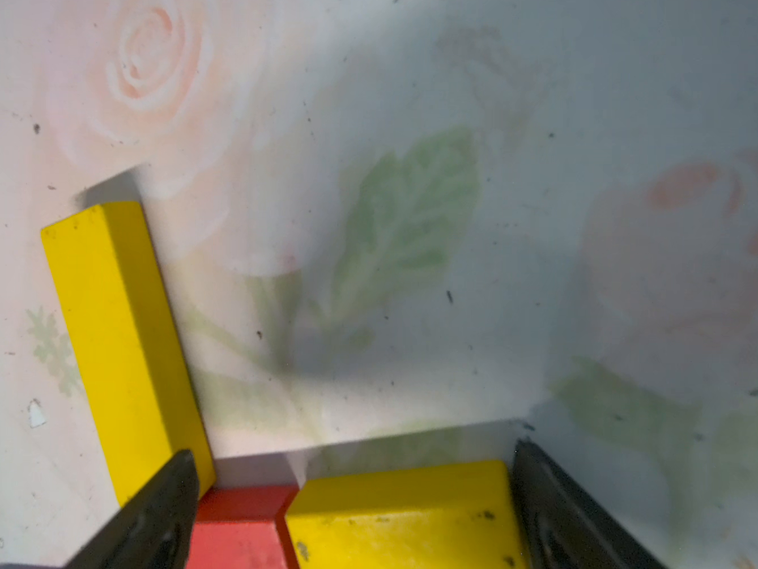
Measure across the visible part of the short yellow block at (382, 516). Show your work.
True size ≈ 5.7 cm
Edge pixels: (286, 516), (518, 516)
Size in the image = 518 − 286 = 232 px
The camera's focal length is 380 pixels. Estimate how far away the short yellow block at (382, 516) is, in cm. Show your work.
Distance from the camera = focal length × true size / size in the image = 380 × 5.7 / 232 = 9.3 cm
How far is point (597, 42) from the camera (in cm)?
8.1
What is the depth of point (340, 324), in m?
0.107
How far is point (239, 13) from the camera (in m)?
0.106
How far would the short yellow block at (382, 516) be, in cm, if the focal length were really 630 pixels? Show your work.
Distance from the camera = focal length × true size / size in the image = 630 × 5.7 / 232 = 15.5 cm
